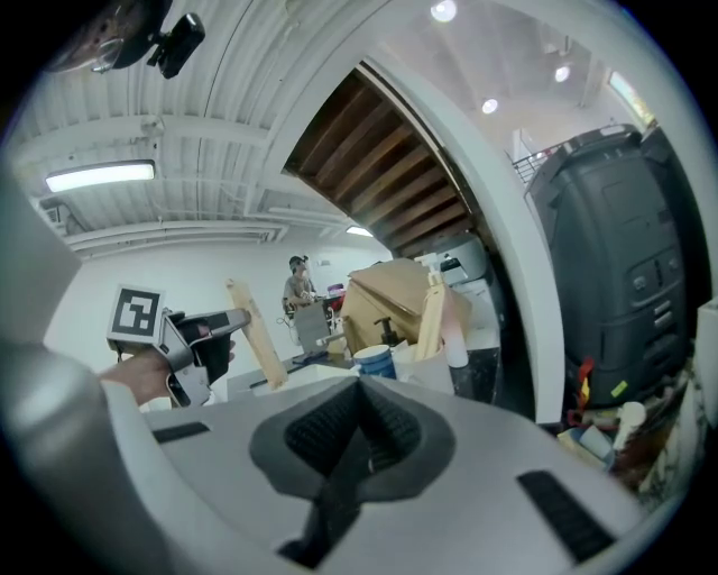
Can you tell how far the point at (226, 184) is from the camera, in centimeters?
151.2 cm
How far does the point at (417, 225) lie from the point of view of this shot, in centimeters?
217.2 cm
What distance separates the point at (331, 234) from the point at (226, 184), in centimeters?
213.0 cm
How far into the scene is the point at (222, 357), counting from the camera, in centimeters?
20.2 cm
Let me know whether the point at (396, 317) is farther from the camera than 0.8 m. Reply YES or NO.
NO
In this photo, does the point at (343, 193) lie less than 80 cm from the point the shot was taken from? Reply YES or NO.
NO
